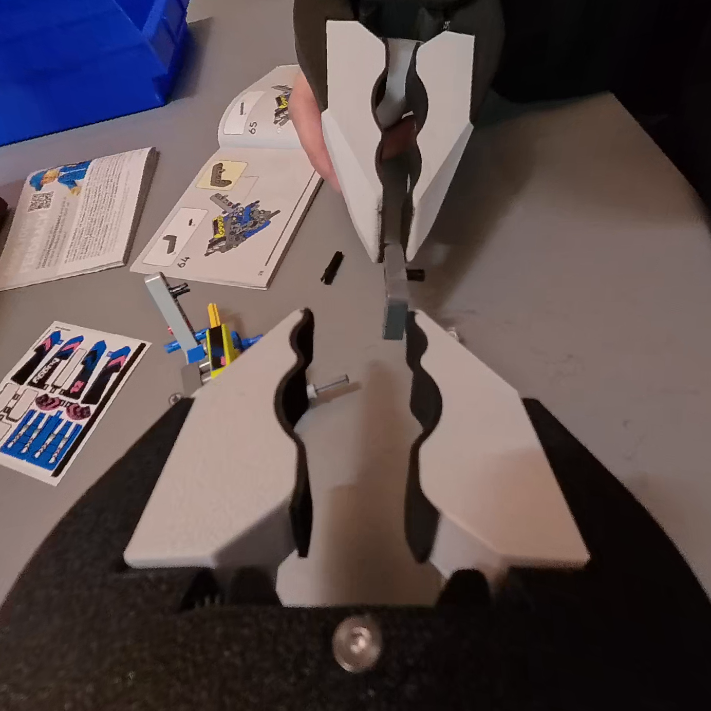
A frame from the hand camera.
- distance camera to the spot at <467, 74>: 17.7 cm
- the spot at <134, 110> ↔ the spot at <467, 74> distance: 36.0 cm
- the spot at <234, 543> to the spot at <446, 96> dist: 18.6 cm
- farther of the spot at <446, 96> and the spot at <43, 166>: the spot at <43, 166>
